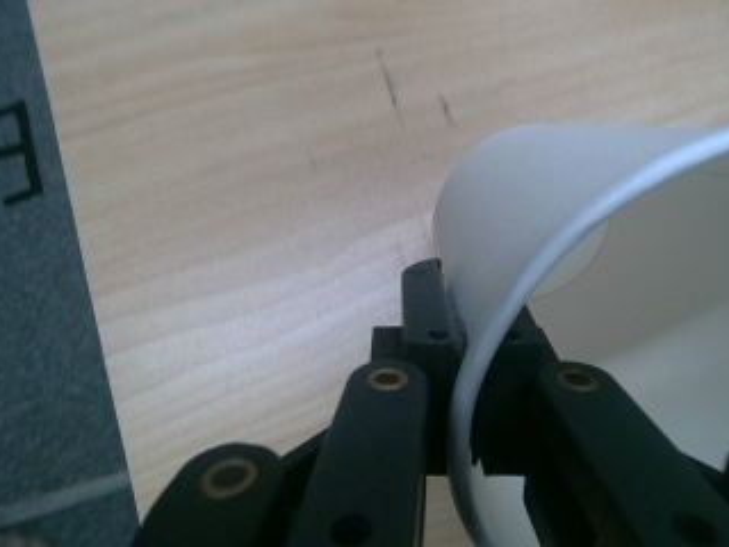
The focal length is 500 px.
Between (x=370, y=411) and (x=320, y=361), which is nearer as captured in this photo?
(x=370, y=411)

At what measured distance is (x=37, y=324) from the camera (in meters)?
0.942

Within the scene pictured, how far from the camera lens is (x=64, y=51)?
246mm

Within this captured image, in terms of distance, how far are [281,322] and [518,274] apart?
147mm

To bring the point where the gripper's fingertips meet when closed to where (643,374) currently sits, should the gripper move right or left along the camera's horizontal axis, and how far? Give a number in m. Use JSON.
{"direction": "right", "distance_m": 0.078}

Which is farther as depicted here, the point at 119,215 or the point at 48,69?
the point at 48,69

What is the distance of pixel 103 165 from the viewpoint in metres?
0.230

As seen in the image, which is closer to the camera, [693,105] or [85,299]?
[693,105]

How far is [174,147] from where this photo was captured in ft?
0.751

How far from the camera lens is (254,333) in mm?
206

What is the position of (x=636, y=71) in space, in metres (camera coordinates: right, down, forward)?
(0.124, -0.092, 0.216)

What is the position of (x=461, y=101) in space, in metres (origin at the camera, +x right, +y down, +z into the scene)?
(0.044, -0.078, 0.221)

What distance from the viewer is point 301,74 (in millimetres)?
231

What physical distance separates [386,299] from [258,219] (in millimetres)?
65

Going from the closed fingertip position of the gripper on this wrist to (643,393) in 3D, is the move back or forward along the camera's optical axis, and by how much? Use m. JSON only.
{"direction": "forward", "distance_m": 0.050}

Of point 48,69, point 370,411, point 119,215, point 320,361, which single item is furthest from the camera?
point 48,69

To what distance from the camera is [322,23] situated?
0.776 ft

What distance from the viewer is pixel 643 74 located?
0.216 m

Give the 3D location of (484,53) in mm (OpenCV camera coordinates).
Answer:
(56, -102, 225)

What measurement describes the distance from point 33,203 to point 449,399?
112.2 cm

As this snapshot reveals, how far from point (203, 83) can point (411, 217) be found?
0.117 meters

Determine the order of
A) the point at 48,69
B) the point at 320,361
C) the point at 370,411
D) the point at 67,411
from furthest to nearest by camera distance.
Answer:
the point at 67,411 → the point at 48,69 → the point at 320,361 → the point at 370,411

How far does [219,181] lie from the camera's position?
0.223m

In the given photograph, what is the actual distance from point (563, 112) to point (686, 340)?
11.3 cm

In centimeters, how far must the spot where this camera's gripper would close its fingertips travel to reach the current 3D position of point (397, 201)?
10.8

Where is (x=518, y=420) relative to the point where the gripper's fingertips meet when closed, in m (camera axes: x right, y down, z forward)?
(0.007, 0.022, -0.032)

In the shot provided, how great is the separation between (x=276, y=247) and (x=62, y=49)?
0.148 meters
